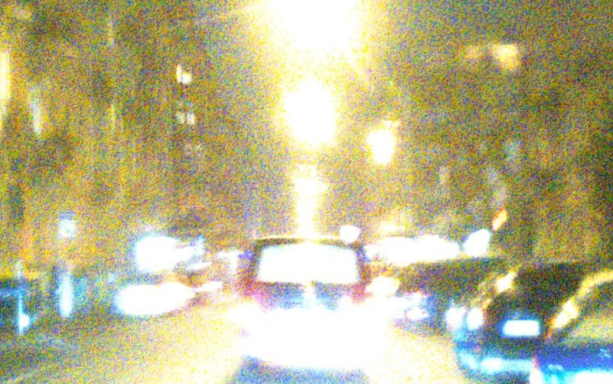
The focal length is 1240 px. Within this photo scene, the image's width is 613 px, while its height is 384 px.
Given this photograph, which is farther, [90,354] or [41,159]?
[41,159]

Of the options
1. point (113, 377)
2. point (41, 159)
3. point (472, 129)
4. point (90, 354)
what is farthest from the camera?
point (472, 129)

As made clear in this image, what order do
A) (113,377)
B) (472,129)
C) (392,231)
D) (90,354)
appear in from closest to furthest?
(113,377) < (90,354) < (472,129) < (392,231)

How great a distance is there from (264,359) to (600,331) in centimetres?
847

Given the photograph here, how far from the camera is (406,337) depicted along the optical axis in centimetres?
2848

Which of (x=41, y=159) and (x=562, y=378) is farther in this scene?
(x=41, y=159)

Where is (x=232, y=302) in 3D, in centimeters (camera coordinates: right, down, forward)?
(-100, 143, 1668)

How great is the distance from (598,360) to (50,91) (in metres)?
31.8

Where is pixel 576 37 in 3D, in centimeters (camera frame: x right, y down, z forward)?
(1169, -633, 5373)

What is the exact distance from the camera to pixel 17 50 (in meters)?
34.8

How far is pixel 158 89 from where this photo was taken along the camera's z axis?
7035cm

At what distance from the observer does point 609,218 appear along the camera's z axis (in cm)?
3187

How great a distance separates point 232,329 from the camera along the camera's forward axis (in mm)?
16743

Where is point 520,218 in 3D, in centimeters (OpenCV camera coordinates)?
(906, 110, 5207)

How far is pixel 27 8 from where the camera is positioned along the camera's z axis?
32.8 m

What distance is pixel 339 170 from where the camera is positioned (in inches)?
2561

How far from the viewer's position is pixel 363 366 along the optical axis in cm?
1666

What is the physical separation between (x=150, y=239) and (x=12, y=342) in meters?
36.4

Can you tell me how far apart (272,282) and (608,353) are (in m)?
8.48

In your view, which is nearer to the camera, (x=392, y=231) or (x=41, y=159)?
(x=41, y=159)

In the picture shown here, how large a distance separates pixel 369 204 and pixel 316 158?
361cm

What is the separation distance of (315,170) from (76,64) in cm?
2778

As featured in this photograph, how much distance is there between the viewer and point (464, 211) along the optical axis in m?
63.7
